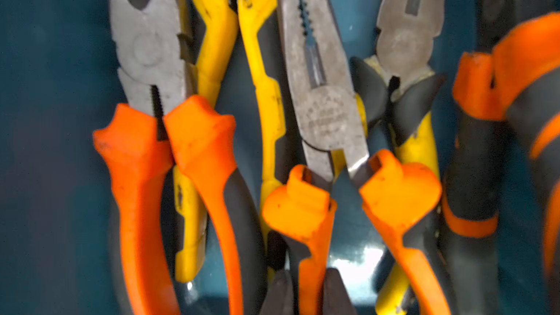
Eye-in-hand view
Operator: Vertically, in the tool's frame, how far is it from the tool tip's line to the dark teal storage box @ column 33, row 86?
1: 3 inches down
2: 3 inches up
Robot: 2
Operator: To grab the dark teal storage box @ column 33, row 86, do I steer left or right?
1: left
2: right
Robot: 1
